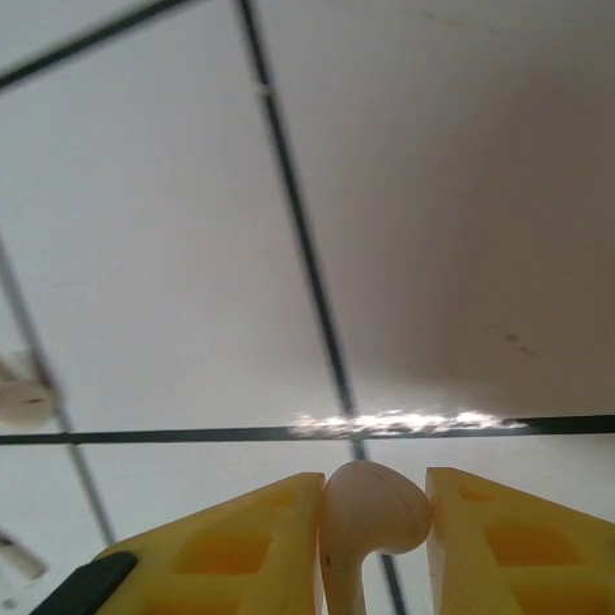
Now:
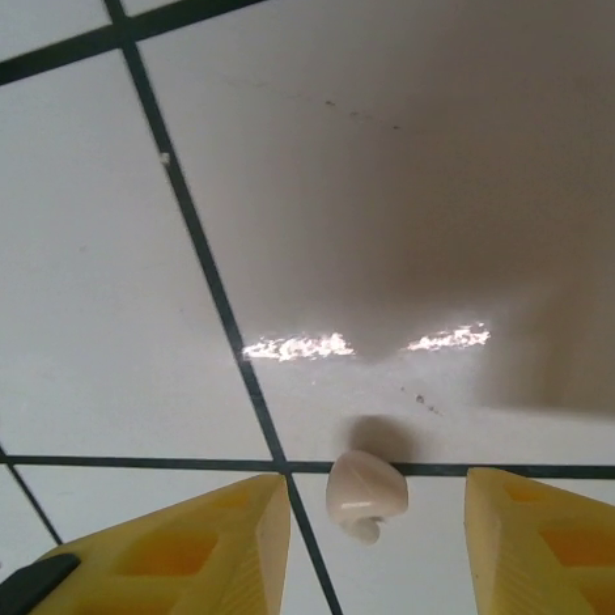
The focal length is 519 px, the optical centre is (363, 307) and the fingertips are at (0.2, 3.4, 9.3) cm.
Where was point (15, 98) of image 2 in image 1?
[121, 48]
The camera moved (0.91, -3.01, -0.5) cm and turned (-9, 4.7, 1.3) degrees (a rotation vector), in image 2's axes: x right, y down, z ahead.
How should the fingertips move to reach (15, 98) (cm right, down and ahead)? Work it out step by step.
Same point in image 1: (121, 48)
Lens distortion: small
Corrected for the turn = (121, 48) rotated by (9, -4.7, -1.3) degrees = (31, -72)
Shift in y = -72 − 98 = -170 px
Pixels from centre = -72 − 307 = -379 px
Depth = (focal length × move down − pixels from centre × move ahead) ÷ shift = (519 × (-3.01) − (-379) × (-0.5)) ÷ (-170) = (-1562.19 − 189.5) ÷ (-170) = -1751.69 ÷ (-170) = 10.3 cm
Right of the camera = (x − centre x) × depth ÷ focal length = (15 − 363) × 10.3 ÷ 519 = -6.9 cm
Down from the camera = (y − centre y) × depth ÷ focal length = (98 − 307) × 10.3 ÷ 519 = -4.1 cm
Offset = (right, down, depth) − fingertips = (-6.9, -4.1, 10.3) − (0.2, 3.4, 9.3) = (-7.1, -7.5, 1.0) cm
Between the fingers? no
